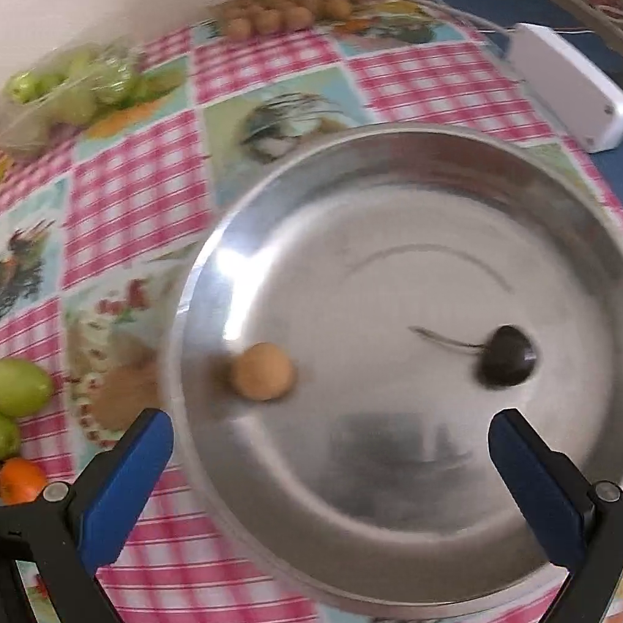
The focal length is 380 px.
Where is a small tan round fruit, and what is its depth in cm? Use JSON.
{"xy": [263, 374], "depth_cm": 15.8}
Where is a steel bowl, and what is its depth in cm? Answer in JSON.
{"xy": [361, 484], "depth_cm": 15.6}
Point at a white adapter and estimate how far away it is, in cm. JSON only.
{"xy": [593, 108], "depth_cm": 18.3}
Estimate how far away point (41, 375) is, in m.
0.173
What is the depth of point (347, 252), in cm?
19.6
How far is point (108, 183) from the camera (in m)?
0.241
